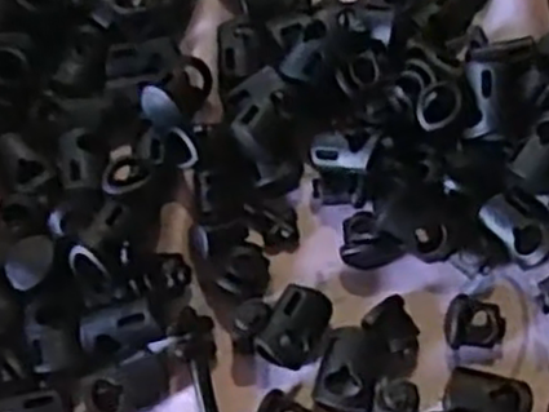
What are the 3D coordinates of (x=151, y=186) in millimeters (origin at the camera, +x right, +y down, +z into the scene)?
(-32, -5, 237)

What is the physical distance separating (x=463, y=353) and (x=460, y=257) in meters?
0.024

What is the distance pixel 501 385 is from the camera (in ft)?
0.703

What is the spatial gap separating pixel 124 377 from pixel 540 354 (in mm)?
103

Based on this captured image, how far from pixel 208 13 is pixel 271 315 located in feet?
0.314

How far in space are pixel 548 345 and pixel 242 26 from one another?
4.71 inches

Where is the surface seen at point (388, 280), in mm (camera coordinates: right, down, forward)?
(29, 19, 235)

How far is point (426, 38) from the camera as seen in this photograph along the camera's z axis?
255 mm

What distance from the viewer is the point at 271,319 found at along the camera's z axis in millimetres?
221

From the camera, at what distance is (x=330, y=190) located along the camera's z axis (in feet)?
0.782

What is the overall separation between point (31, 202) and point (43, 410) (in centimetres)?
5.4

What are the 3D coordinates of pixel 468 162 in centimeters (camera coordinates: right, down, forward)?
(5.1, -1.2, 23.8)

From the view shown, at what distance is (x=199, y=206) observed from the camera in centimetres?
23.8

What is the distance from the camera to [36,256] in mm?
223

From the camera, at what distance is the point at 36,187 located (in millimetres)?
239

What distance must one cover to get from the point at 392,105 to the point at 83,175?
83 millimetres

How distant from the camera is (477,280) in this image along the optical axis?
0.759 ft

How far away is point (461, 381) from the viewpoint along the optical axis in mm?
216
